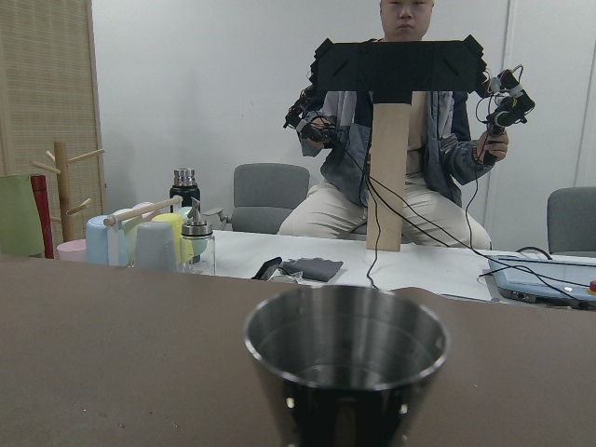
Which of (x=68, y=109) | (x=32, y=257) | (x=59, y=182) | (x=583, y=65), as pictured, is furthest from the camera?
(x=583, y=65)

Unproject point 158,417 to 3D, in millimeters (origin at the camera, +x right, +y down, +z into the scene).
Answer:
(-110, 151, 340)

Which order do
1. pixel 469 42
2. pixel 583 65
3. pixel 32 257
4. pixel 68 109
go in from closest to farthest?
1. pixel 32 257
2. pixel 469 42
3. pixel 68 109
4. pixel 583 65

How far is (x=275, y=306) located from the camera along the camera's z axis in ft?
0.93

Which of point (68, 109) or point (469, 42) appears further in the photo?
point (68, 109)

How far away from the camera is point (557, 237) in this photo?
1.67 meters

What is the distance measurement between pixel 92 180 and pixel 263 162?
98.3 centimetres

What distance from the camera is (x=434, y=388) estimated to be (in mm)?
384

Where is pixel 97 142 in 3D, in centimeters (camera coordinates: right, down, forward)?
(-88.9, -37.1, 191.1)

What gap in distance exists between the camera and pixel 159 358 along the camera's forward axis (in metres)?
0.43

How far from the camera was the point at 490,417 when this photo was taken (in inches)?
13.60

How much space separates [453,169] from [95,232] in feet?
3.95

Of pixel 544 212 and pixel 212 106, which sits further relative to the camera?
pixel 212 106

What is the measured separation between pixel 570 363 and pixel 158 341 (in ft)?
1.38

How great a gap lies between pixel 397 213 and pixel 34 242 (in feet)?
2.78

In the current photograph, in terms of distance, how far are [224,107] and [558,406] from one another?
2430 millimetres

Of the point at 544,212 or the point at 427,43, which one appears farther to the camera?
the point at 544,212

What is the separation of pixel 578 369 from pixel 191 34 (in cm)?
256.8

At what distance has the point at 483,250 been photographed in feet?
4.03

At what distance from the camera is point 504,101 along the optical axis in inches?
45.18

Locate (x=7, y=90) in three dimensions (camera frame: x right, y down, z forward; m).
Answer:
(-1.037, -0.483, 1.536)

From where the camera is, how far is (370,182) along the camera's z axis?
117.6 cm

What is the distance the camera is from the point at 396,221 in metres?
1.18
